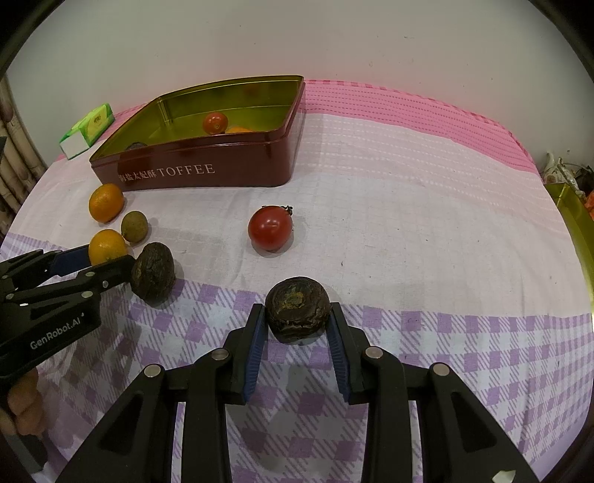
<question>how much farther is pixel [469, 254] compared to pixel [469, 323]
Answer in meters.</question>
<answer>~0.026 m.</answer>
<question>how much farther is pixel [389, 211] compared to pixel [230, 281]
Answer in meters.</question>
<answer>~0.026 m.</answer>
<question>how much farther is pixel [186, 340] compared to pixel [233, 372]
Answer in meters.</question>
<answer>~0.047 m.</answer>
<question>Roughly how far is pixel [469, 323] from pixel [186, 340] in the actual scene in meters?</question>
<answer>~0.178 m.</answer>
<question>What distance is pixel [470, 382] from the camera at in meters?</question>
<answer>~0.094 m.</answer>
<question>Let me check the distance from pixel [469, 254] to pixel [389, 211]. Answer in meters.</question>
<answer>~0.075 m.</answer>
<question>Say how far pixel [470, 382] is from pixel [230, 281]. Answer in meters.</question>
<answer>~0.167 m.</answer>
